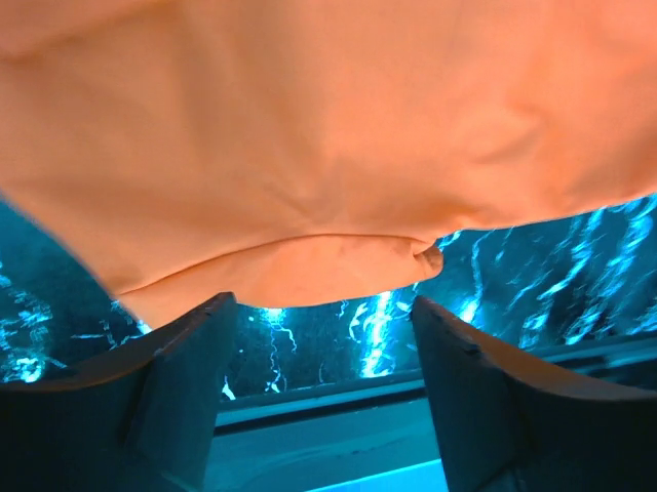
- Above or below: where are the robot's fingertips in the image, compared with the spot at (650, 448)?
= above
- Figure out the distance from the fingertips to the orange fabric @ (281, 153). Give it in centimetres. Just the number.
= 8.8
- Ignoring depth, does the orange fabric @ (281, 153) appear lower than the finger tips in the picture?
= no
